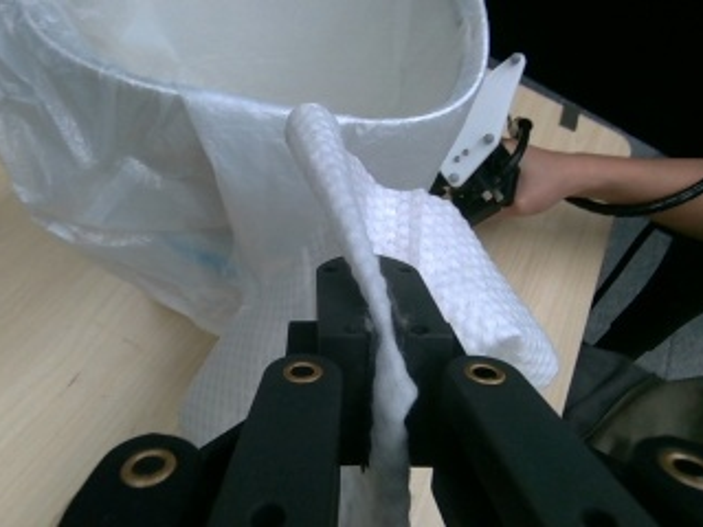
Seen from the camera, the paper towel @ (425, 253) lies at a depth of 14.2 centimetres.
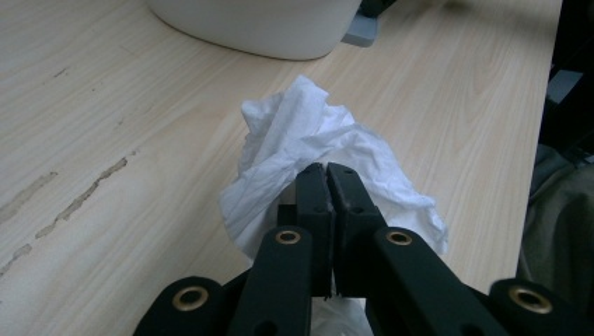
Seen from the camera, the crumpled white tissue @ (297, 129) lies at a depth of 12.1 centimetres.
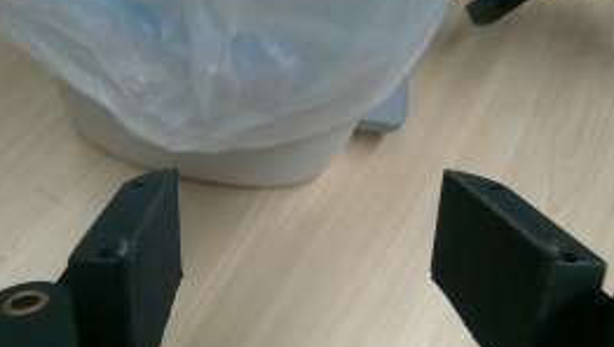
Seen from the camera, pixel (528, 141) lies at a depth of 36.8 centimetres.
